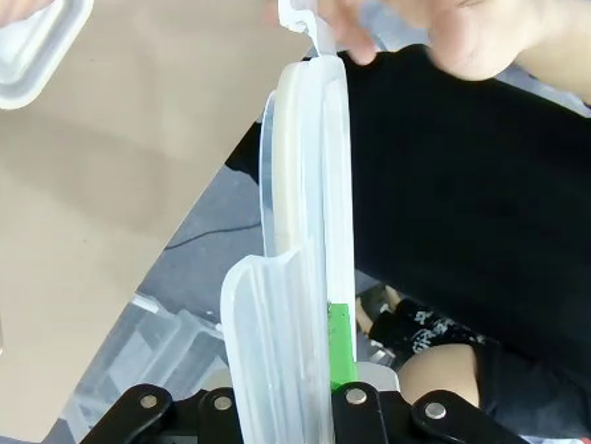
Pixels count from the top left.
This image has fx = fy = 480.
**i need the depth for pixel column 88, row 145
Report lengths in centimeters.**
Maybe 46.7cm.

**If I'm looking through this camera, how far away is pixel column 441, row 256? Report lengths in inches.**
21.4in.

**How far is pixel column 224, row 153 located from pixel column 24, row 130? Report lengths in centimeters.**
Somewhere around 23.8cm.

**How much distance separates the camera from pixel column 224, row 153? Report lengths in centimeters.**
57.3cm from the camera.

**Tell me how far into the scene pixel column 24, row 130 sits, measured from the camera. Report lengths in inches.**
Looks like 16.4in.

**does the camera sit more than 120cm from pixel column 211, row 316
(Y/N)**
Y

